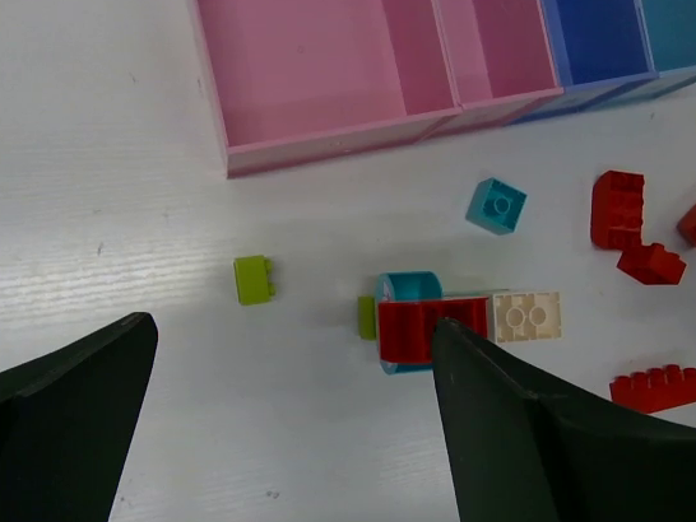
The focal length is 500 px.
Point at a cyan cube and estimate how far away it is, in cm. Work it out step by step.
Pixel: (495, 209)
Opposite edges: (473, 198), (520, 215)
Span in pixels = √((520 - 473)² + (215 - 198)²) = 50 px
Physical span ≈ 3.8 cm
Distance from the camera = focal length · physical span / span in pixels = 500 · 3.8 / 50 = 38.0 cm
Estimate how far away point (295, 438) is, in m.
0.362
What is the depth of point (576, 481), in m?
0.068
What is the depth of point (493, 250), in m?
0.393
